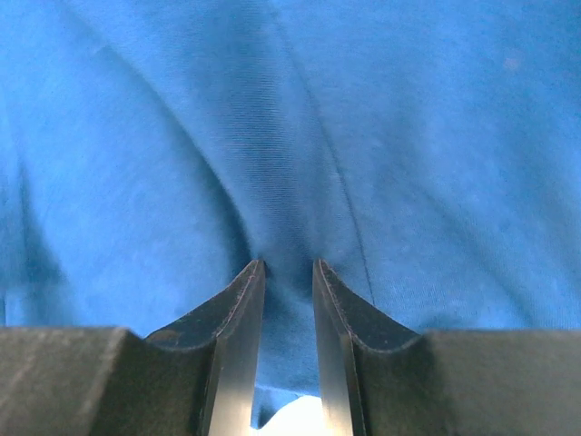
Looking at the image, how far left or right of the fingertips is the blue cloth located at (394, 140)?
3.8 centimetres to the right
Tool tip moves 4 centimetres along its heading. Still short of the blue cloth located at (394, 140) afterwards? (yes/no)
no
